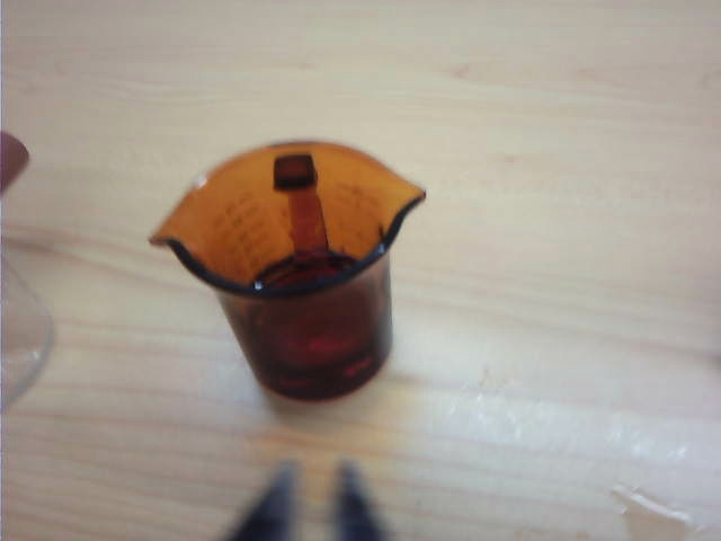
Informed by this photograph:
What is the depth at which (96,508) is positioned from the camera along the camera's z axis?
5.69 inches

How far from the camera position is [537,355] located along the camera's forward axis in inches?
6.65

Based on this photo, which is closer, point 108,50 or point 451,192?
point 451,192

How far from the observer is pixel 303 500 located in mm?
143

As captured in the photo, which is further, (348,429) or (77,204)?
(77,204)

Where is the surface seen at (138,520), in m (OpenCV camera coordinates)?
(-0.063, 0.069, 0.142)

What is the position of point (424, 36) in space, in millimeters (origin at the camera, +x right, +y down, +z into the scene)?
(37, -149, 330)

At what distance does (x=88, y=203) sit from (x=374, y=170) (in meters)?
0.159

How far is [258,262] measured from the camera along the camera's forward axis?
169 millimetres

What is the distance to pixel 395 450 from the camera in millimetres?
151

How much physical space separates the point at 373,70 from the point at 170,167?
13.2cm

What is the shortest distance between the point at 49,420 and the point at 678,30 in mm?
382

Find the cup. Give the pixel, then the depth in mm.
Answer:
(294, 272), 180 mm

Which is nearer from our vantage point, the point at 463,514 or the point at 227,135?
the point at 463,514

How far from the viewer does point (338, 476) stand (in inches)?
5.77

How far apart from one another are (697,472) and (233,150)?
0.749 ft

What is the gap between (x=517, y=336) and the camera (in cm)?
17.5

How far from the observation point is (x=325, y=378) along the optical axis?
0.499 feet
